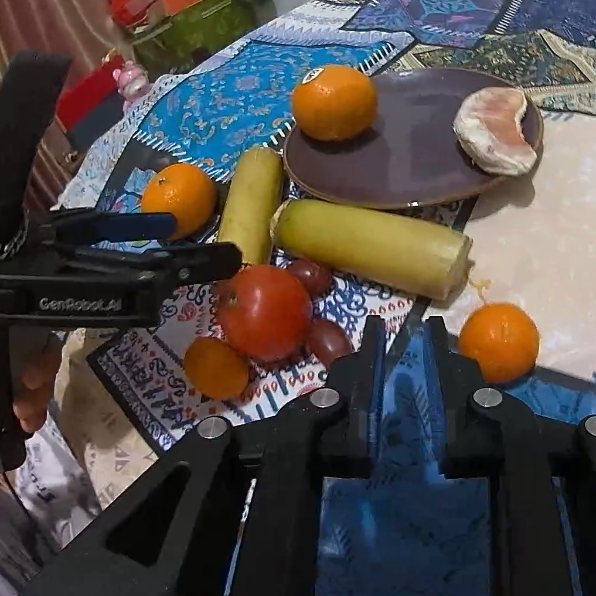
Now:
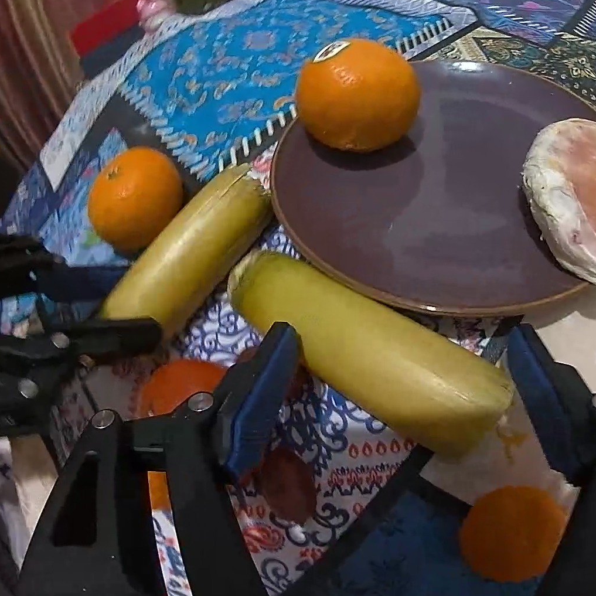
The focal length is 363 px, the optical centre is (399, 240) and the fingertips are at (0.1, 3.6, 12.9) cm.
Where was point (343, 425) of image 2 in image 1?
[362, 300]
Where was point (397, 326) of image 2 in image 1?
[388, 216]
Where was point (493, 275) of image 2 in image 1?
[444, 179]
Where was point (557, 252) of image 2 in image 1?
[481, 163]
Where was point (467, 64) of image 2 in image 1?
[409, 72]
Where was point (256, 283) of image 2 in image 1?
[291, 217]
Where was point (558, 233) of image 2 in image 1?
[478, 151]
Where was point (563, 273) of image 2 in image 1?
[489, 176]
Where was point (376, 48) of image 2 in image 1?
[343, 69]
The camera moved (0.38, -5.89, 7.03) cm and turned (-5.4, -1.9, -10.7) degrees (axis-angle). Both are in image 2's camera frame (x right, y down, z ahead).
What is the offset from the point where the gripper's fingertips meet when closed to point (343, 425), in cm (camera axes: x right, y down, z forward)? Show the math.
In image 1: (362, 300)
Lens distortion: too large to triangulate
Depth by eye ≈ 12.1 cm
Right of the camera ≈ -2.1 cm
Down from the camera ≈ 6.8 cm
Offset = (right, down, depth) − fingertips = (-2.1, 6.8, 12.1) − (0.1, 3.6, 12.9) = (-2.2, 3.2, -0.8) cm
Between the fingers? no
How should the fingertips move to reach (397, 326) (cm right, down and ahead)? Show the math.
In image 1: (388, 216)
Lens distortion: small
With the camera's turn undone = (388, 216) rotated by (5.4, 1.9, 10.7) degrees = (408, 181)
Parallax in y = 181 − 326 = -145 px
Pixels from centre = 181 − 240 = -59 px
Depth = (focal length × move down − pixels from centre × move ahead) / parallax = (363 × (-5.89) − (-59) × 7.03) / (-145) = (-2138.07 − (-414.77)) / (-145) = -1723.3 / (-145) = 11.9 cm
Right of the camera = (x − centre x) × depth / focal length = (397 − 399) × 11.9 / 363 = -0.1 cm
Down from the camera = (y − centre y) × depth / focal length = (326 − 240) × 11.9 / 363 = 2.8 cm
Offset = (right, down, depth) − fingertips = (-0.1, 2.8, 11.9) − (0.1, 3.6, 12.9) = (-0.2, -0.8, -1.0) cm
Between the fingers? maybe
